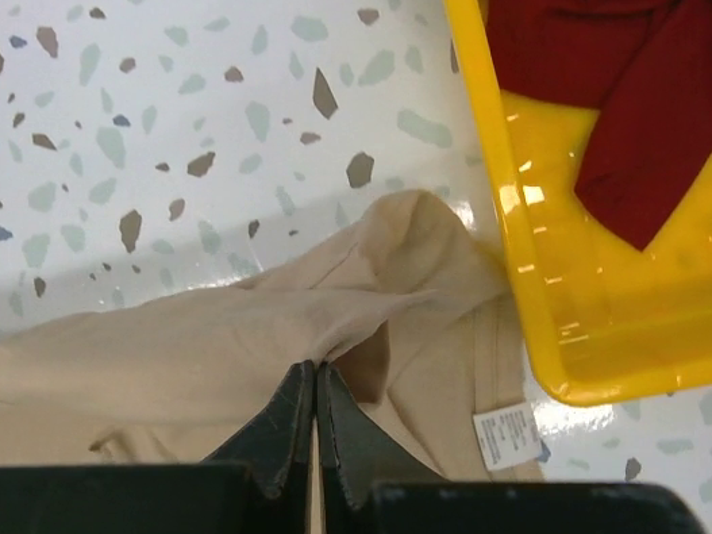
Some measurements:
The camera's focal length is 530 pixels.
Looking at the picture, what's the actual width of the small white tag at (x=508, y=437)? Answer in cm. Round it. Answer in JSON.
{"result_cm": 3}
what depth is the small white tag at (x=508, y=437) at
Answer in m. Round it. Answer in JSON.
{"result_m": 0.27}
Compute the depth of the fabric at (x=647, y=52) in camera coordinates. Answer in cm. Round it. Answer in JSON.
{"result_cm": 23}
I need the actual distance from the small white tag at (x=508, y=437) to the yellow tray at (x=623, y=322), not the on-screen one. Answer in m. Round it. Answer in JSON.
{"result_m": 0.08}
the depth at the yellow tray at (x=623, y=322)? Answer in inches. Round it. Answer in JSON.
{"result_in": 10}
